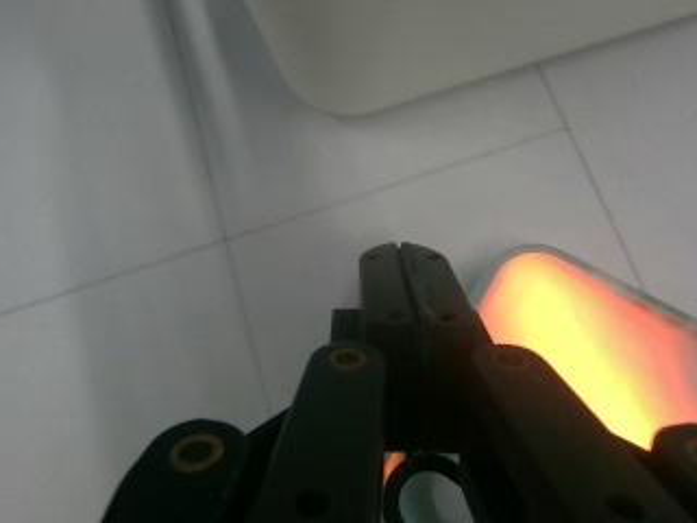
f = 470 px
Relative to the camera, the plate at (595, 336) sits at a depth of 92 mm.
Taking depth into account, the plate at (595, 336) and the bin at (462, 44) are 71 mm apart.
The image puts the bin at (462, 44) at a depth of 109 mm.
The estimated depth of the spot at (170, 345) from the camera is 117 mm.
